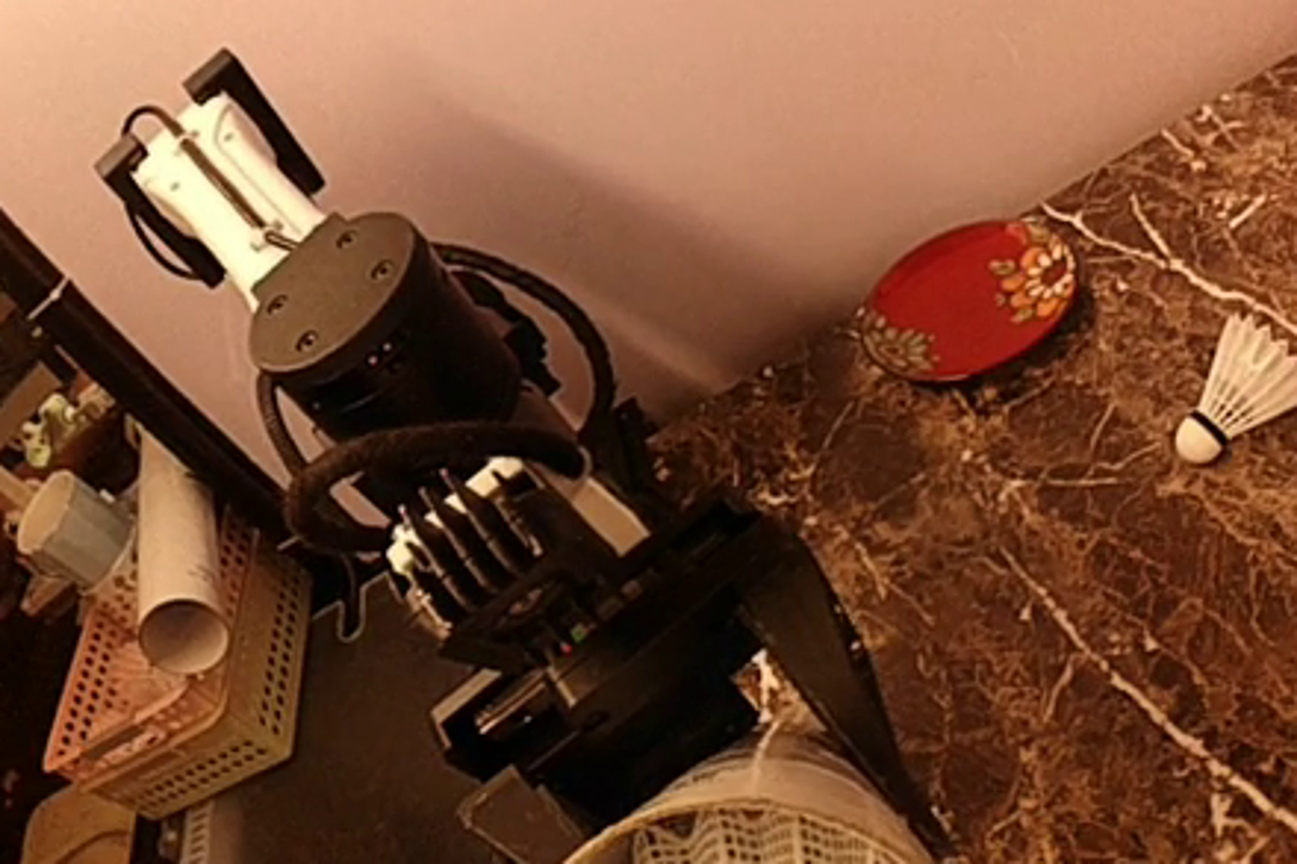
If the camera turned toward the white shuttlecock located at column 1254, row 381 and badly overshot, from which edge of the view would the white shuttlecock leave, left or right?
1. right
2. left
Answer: 2
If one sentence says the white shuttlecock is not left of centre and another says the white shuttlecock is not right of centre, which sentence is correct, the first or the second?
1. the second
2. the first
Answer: 2
